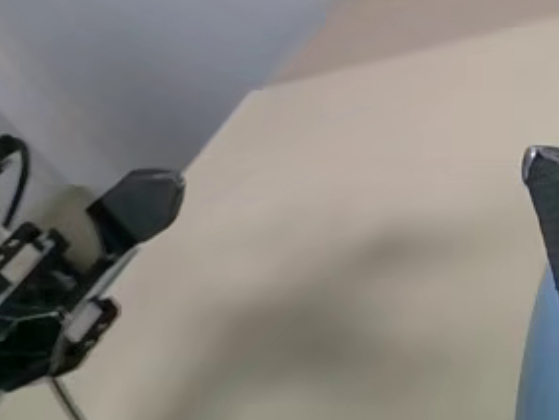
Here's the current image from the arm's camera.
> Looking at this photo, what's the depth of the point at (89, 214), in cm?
35.8cm
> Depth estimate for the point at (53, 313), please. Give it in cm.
29.6cm
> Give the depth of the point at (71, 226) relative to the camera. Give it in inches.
14.1in
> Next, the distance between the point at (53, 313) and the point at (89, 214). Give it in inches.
2.8in
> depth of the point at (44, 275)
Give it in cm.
34.1cm
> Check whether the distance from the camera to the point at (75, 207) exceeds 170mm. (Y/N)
Y
